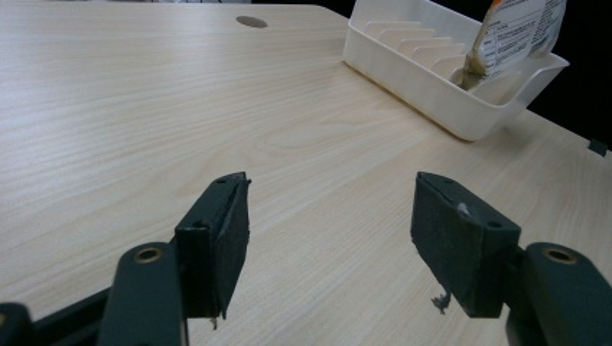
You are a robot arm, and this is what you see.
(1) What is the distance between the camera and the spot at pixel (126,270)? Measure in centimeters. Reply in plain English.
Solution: From where the picture was taken, the spot at pixel (126,270) is about 6.1 cm away.
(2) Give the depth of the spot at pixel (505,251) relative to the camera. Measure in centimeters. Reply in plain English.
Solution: The range from the camera to the spot at pixel (505,251) is 6.7 cm.
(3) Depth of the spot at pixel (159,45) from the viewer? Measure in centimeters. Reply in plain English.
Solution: The spot at pixel (159,45) lies at roughly 35.2 cm from the camera.
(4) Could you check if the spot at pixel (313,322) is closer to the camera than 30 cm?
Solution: yes
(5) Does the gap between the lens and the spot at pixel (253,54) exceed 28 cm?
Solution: yes
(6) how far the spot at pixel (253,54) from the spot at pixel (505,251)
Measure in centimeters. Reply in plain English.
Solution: The real-world distance between the spot at pixel (253,54) and the spot at pixel (505,251) is approximately 38.4 cm.
